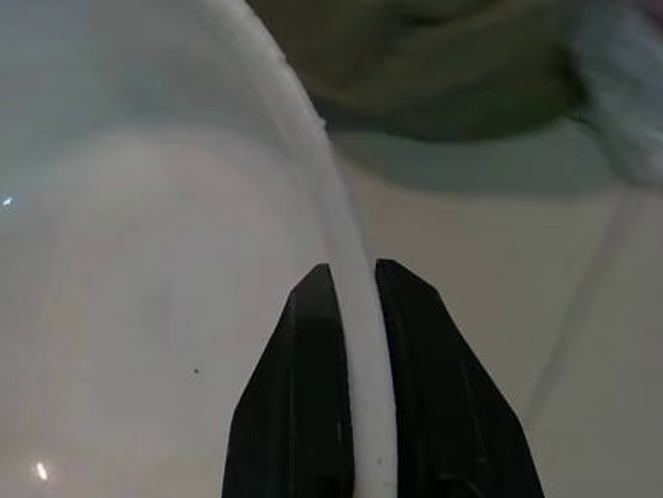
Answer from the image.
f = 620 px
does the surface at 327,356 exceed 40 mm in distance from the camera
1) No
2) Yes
2
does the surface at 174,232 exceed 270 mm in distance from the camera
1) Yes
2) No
2
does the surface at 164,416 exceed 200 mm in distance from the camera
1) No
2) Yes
1
